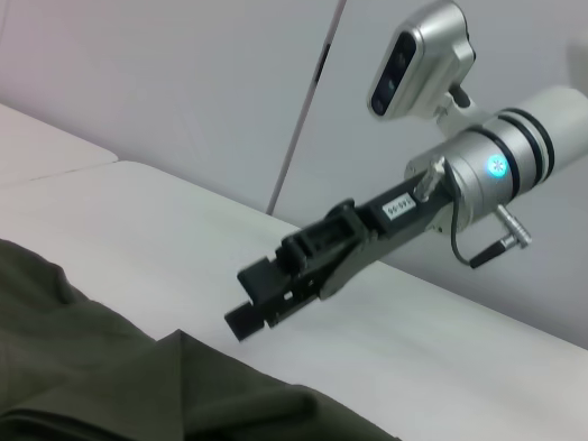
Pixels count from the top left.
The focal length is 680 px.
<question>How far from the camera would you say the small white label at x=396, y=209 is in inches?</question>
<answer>about 17.2 inches</answer>
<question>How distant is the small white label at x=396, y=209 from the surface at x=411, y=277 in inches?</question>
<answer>about 12.7 inches</answer>
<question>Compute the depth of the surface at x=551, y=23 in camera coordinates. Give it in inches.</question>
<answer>about 26.2 inches</answer>
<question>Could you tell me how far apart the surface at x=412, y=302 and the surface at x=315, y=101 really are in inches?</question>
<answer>about 9.5 inches</answer>
